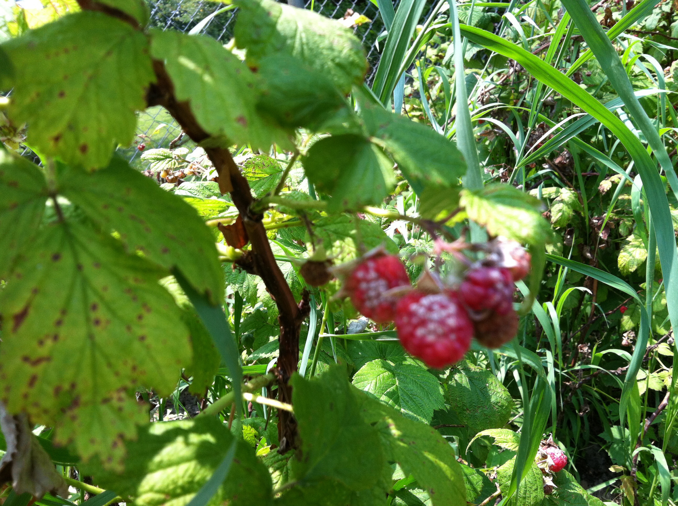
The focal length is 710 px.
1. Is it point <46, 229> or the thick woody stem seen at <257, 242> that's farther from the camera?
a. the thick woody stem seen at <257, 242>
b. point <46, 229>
a
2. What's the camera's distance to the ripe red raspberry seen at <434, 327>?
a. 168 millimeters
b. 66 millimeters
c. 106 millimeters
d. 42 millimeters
a
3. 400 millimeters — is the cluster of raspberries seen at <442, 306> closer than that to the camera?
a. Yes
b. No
a
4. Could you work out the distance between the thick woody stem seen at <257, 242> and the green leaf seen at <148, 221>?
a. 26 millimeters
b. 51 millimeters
b
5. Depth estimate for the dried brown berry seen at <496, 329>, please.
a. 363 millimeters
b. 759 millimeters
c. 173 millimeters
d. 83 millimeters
c
